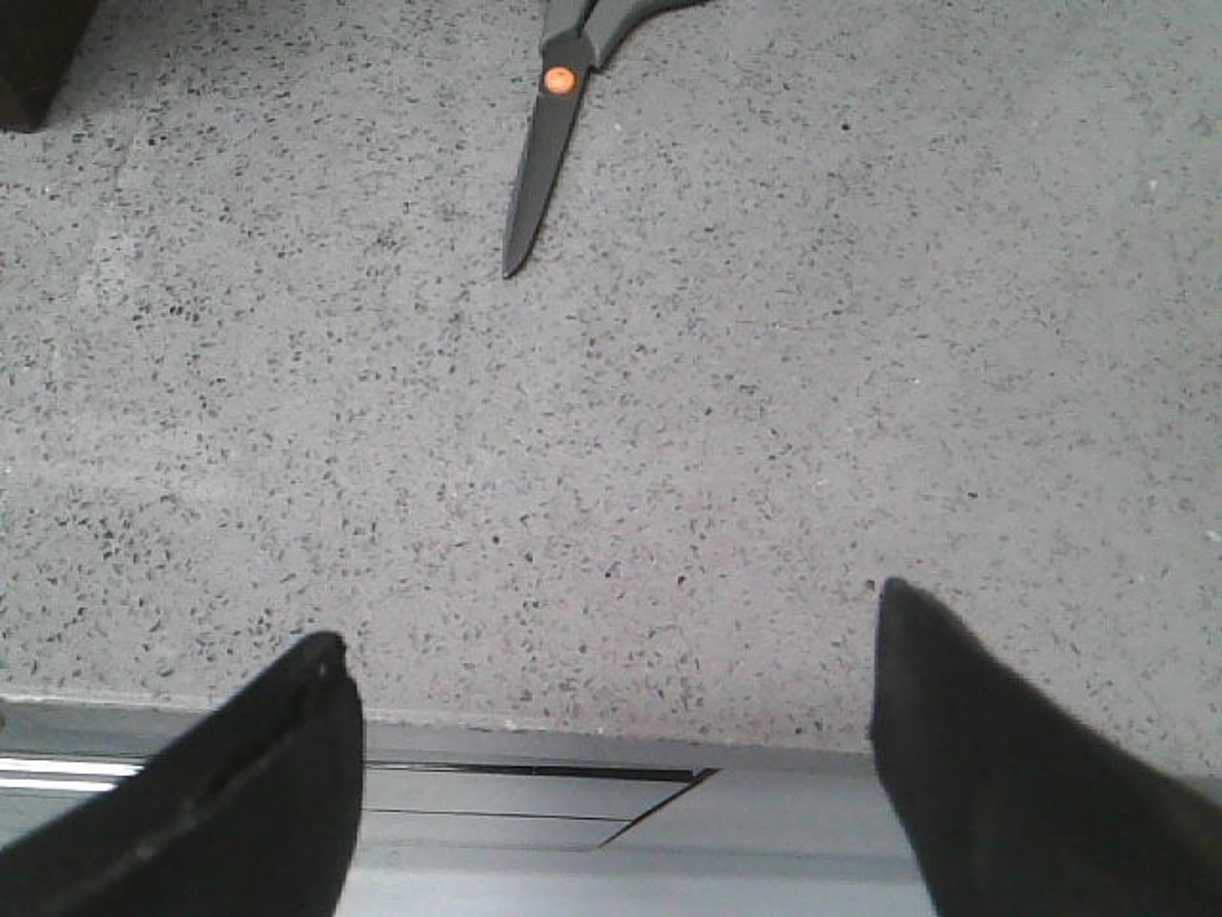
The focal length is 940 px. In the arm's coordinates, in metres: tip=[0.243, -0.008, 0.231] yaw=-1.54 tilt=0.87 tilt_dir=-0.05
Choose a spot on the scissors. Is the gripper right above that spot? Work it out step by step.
Scissors: pixel (579, 48)
Going straight down, the gripper lands at: (582, 823)
Gap right in the picture ≈ -0.001 m
Gap up in the picture ≈ 0.251 m
Picture right, in the arm's axes = (cos(yaw), sin(yaw)) = (cos(-1.54), sin(-1.54)) = (0.031, -1.000)
Picture up, in the arm's axes = (-sin(yaw), cos(yaw)) = (1.000, 0.031)
Move = gap right × picture right + gap up × picture up = -0.001 × (0.031, -1.000) + 0.251 × (1.000, 0.031) = (0.251, 0.009) m
Goal = tip + move = (0.243, -0.008) + (0.251, 0.009) = (0.494, 0.001) m
Distance to move = √(0.251² + 0.009²) = 0.251 m
Lined up (within 0.02 m)? 0.251 ≥ 0.02, so no
